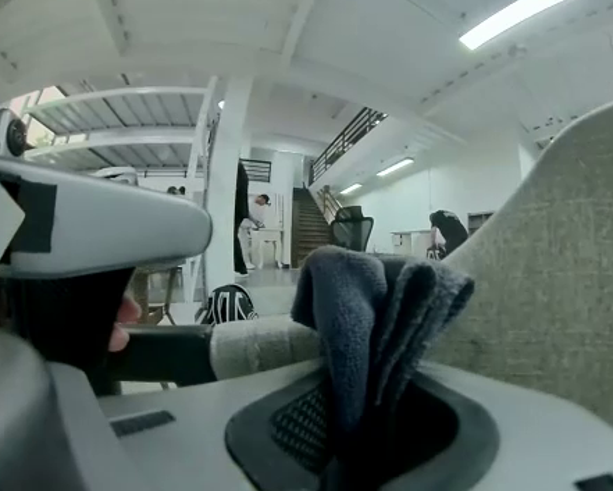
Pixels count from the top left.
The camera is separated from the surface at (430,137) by 323 cm.
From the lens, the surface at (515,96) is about 159 cm away.
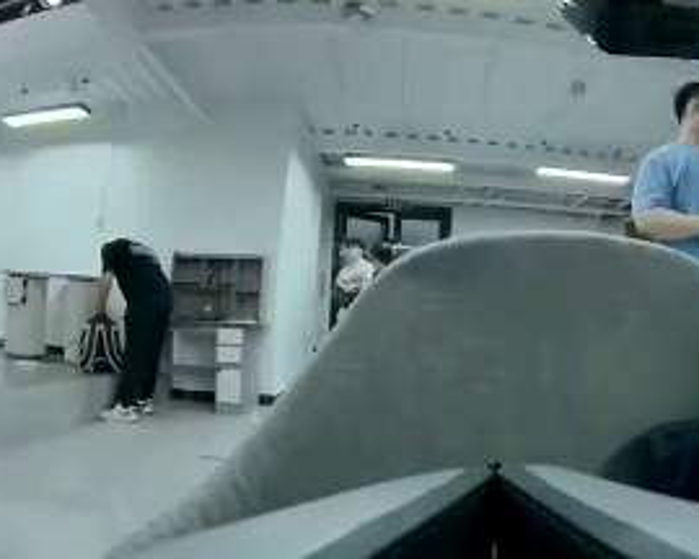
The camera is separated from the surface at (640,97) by 260 cm.
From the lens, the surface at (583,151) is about 383 cm away.
